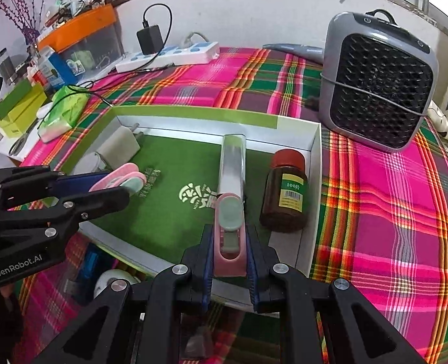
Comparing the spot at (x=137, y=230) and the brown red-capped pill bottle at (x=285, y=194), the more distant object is the spot at (x=137, y=230).
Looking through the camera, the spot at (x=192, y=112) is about 19 cm away.
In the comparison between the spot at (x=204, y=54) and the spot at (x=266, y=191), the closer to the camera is the spot at (x=266, y=191).
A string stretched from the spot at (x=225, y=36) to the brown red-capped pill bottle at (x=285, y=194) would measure 53 cm.
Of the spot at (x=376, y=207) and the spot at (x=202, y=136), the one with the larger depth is the spot at (x=202, y=136).
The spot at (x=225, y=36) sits 45 cm from the camera.
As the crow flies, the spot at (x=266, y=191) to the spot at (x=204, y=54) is 31 cm.
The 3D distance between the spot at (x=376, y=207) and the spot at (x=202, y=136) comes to 18 cm.
